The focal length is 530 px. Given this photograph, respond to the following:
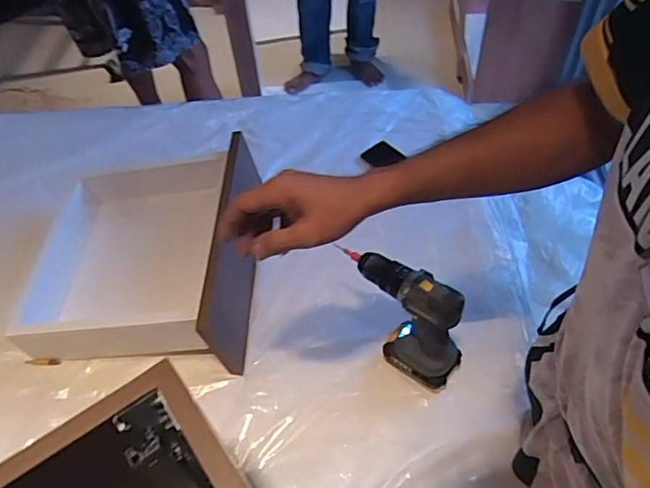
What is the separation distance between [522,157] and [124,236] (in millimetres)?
790

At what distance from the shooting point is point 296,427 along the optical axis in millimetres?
816

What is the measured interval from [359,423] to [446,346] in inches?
7.09

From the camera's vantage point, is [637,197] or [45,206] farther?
[45,206]

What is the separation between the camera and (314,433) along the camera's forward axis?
0.81m

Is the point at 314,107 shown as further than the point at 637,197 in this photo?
Yes

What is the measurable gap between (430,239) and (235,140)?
1.360 ft

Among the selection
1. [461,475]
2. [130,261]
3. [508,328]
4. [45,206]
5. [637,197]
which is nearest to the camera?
[637,197]

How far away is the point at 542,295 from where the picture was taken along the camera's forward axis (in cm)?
151.3

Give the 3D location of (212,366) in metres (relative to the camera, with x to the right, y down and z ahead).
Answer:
(-0.190, 0.207, 0.892)

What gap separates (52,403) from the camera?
86.0 centimetres

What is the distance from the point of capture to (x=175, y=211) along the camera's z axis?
1.03 metres

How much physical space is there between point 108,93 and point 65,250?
159.1cm

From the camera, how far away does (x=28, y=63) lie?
2.47 metres

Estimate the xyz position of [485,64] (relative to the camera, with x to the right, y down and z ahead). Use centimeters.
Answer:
(56.7, -63.2, 185.5)

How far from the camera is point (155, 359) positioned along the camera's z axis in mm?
900

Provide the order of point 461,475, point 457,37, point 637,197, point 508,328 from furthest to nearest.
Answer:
1. point 457,37
2. point 508,328
3. point 461,475
4. point 637,197

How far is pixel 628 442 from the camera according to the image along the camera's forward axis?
1.011ft

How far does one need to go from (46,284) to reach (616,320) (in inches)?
39.27

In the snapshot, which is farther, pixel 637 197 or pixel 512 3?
pixel 512 3

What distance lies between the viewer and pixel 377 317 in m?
0.92

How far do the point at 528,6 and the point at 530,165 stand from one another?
4.735 ft

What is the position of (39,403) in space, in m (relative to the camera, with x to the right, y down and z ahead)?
(-0.467, 0.262, 0.861)
